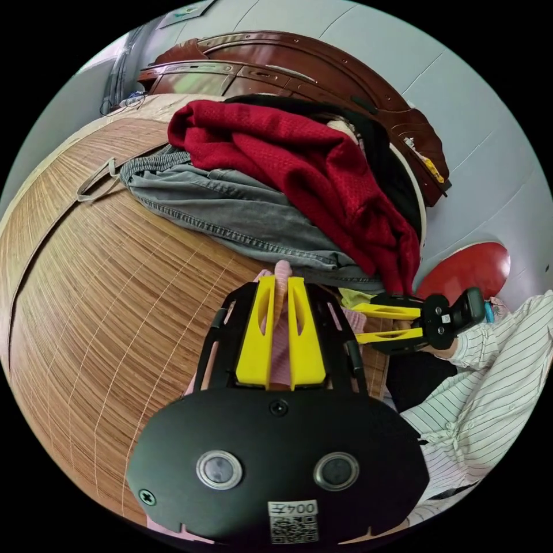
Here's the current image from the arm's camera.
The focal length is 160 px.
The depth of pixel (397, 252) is 30cm.
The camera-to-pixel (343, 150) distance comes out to 19cm.
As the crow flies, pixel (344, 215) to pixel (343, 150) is 10cm.
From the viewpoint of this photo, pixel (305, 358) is 7cm away.
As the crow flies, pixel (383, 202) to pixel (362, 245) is 9cm.
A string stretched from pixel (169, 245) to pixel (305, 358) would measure 26cm.
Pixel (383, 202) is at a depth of 22cm.
